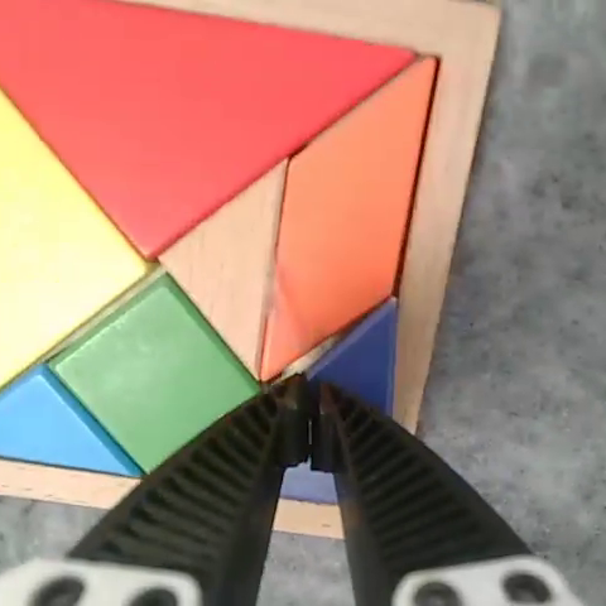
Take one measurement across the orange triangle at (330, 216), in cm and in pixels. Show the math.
Actual size ≈ 2.8 cm
Edge pixels: (282, 207), (407, 230)
Apparent size = √((407 − 282)² + (230 − 207)²) = 127 px
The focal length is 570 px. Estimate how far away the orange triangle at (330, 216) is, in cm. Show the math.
Distance = focal length × actual size / apparent size = 570 × 2.8 / 127 = 12.6 cm
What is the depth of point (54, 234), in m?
0.124
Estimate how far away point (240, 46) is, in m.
0.115
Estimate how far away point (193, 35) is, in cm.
11.4
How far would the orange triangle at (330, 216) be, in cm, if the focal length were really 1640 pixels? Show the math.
Distance = focal length × actual size / apparent size = 1640 × 2.8 / 127 = 36.2 cm
